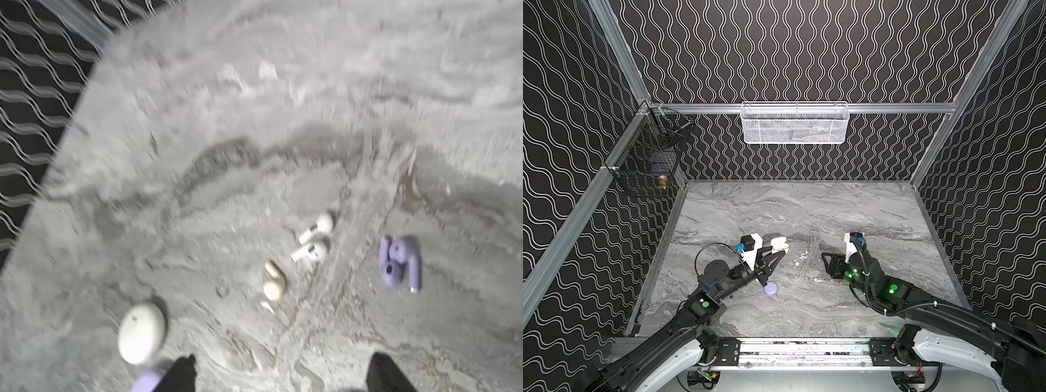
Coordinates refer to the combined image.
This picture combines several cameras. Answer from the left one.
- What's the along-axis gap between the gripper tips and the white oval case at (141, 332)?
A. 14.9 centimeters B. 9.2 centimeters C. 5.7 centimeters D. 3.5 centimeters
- A
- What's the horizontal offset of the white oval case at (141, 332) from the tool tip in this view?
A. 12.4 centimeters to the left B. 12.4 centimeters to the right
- A
